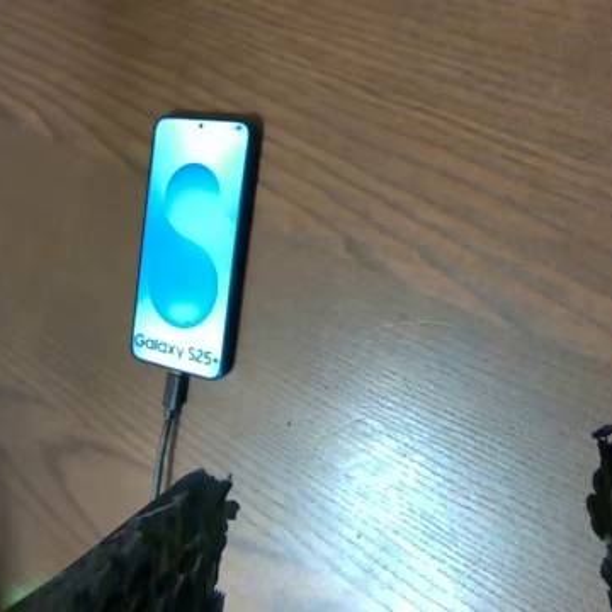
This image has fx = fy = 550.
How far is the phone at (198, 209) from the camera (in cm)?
33.6
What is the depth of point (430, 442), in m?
0.299
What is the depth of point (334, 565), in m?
0.322
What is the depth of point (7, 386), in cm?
41.1
